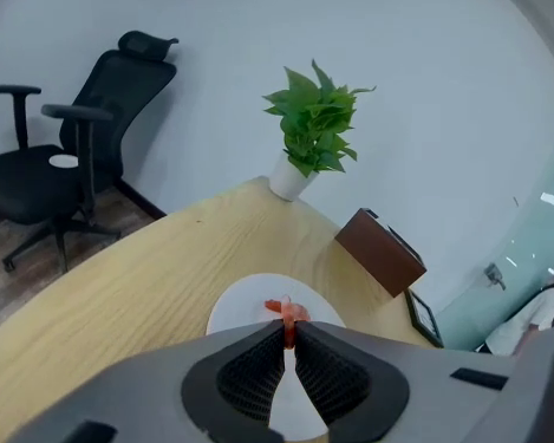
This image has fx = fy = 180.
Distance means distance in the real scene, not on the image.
the spot at pixel column 292, row 136 to the spot at pixel column 138, row 206 dist	1.304 meters
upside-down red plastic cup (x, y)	no upside-down red plastic cup in this image
plate (x, y)	column 241, row 303
deeper of the spot at pixel column 308, row 332 and the spot at pixel column 300, row 144	the spot at pixel column 300, row 144
